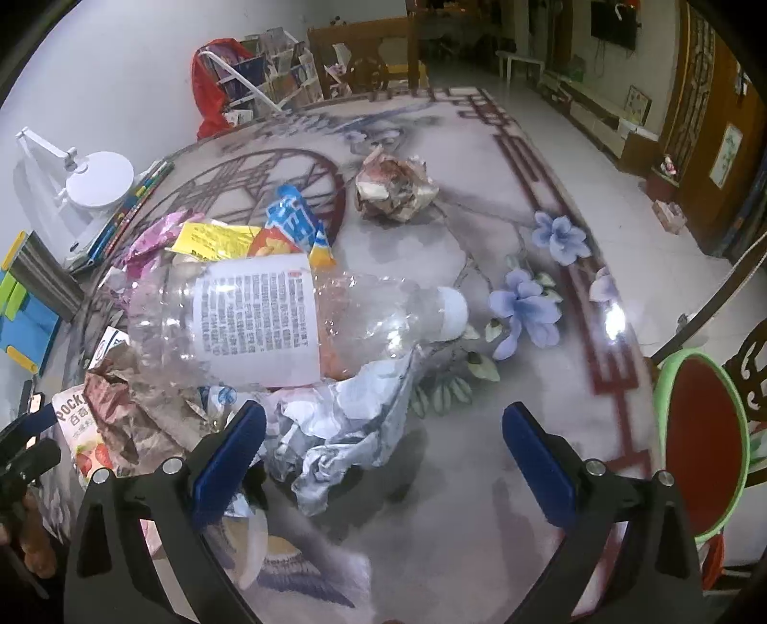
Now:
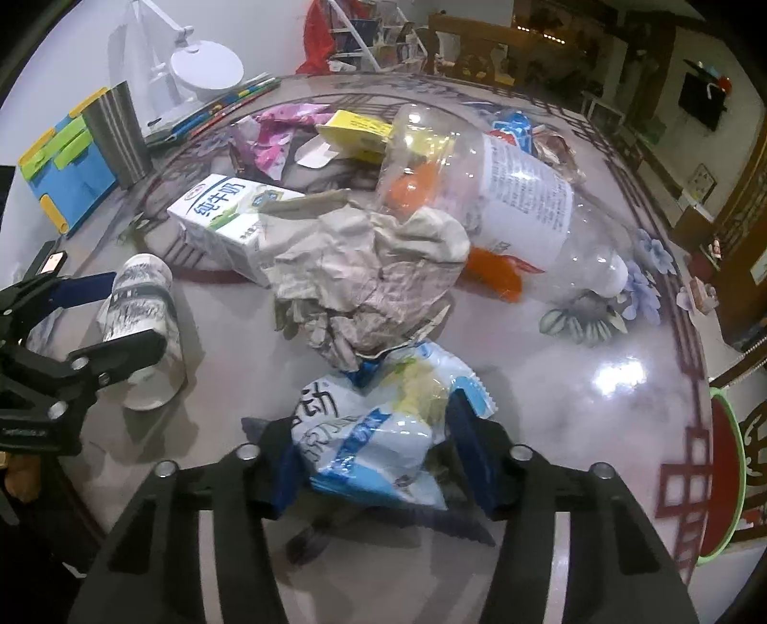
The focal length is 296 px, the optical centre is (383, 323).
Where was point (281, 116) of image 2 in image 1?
[143, 248]
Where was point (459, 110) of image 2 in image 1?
[323, 145]
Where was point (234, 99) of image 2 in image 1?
[133, 201]
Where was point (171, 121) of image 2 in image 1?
[87, 245]
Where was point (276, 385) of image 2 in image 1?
hidden
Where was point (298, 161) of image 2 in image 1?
hidden
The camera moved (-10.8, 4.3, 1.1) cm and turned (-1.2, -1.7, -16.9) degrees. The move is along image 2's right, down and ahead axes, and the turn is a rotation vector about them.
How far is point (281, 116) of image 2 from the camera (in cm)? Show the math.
Same point in image 1: (143, 248)
Lens distortion: too large to triangulate
Estimated depth: about 21.6 cm
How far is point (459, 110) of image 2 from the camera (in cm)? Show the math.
Same point in image 1: (323, 145)
Lens distortion: too large to triangulate
Estimated depth: about 34.6 cm
